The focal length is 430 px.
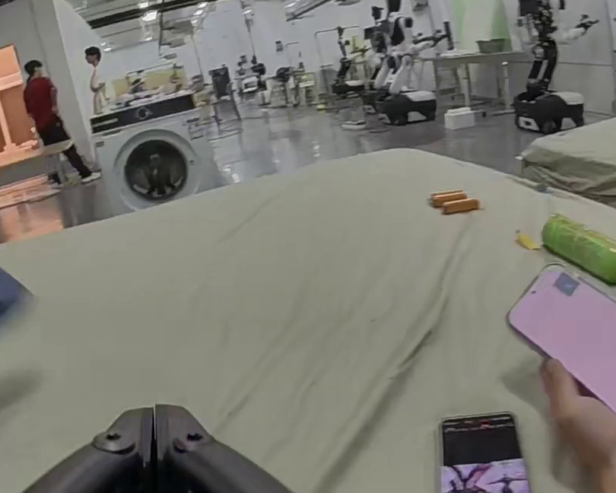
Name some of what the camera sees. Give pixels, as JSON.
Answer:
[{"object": "pink phone", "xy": [592, 340]}, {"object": "green roll", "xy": [583, 243]}]

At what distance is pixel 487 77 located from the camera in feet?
18.751

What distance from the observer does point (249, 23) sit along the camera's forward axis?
24.580 ft

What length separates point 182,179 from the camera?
2.355 metres

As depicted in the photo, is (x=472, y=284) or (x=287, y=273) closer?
(x=472, y=284)

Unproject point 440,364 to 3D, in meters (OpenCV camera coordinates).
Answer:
(0.144, 0.121, 0.443)

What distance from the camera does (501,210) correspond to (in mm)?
790

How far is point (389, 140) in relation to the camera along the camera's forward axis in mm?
4470

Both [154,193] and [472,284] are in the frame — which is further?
[154,193]

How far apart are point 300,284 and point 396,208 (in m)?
0.329

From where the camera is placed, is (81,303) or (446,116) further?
(446,116)

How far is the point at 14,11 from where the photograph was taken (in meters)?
5.161

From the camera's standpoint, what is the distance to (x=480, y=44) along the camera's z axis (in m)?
4.706

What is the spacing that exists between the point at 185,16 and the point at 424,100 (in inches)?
194.12

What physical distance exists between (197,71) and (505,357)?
811.1 centimetres

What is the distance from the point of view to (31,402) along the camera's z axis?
0.418 meters

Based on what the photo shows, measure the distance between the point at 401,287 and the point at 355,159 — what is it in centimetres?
76.9

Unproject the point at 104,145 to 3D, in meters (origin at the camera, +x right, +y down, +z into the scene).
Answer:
(-1.058, -0.542, 2.065)
